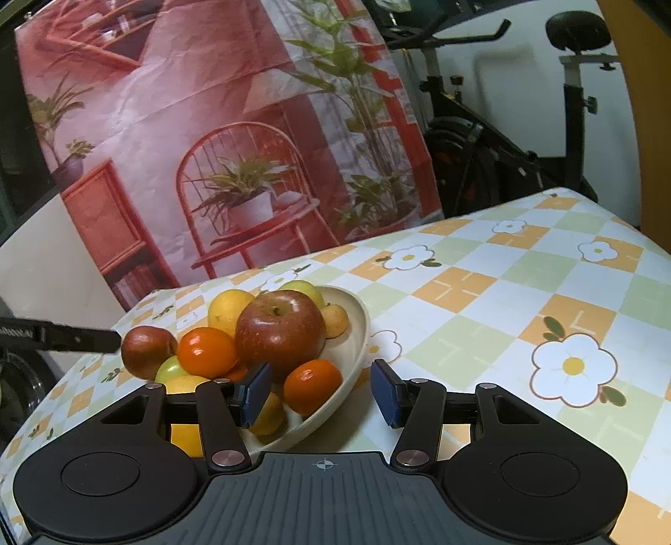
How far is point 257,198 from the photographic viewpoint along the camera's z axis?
93.4 centimetres

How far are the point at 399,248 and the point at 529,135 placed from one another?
112.3 centimetres

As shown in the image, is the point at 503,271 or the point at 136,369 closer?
the point at 503,271

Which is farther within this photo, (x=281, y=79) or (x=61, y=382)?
(x=281, y=79)

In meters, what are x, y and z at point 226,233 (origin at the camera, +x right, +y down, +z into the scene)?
(-0.296, -0.189, 0.931)

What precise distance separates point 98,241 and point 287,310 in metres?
0.880

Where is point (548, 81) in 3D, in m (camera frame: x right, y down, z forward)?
(0.834, -0.780, 0.713)

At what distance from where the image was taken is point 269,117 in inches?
33.99

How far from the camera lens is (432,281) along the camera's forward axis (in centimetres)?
26.9

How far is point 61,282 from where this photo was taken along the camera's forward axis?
0.981 meters

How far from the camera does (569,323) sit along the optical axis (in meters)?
0.155

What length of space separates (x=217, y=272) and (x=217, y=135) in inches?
17.08

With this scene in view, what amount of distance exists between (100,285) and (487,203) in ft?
5.254

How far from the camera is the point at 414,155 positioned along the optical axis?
1081 mm

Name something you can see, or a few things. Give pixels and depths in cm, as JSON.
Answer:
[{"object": "orange", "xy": [313, 385], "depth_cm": 16.8}]

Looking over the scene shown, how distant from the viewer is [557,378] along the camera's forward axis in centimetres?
13.0

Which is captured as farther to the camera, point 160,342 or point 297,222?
point 297,222

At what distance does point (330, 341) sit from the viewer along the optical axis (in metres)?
0.242
